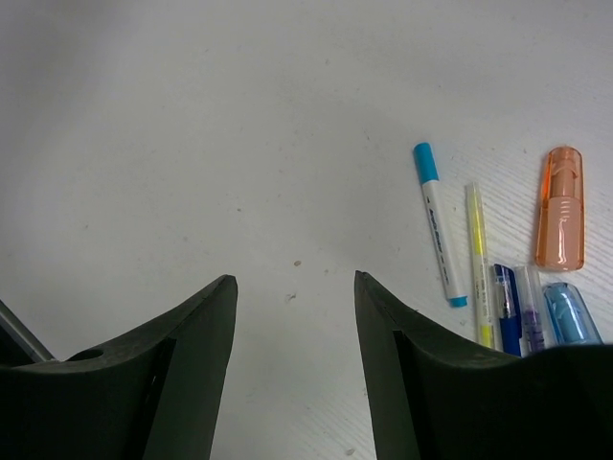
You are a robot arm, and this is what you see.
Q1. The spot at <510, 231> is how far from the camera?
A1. Around 26.6 centimetres

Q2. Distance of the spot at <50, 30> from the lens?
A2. Around 42.2 centimetres

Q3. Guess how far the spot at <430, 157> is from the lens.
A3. Around 28.2 centimetres

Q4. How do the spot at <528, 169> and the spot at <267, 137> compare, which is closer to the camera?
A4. The spot at <528, 169>

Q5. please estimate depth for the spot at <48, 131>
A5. Around 40.0 centimetres

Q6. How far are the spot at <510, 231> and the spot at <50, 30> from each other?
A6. Around 51.4 centimetres

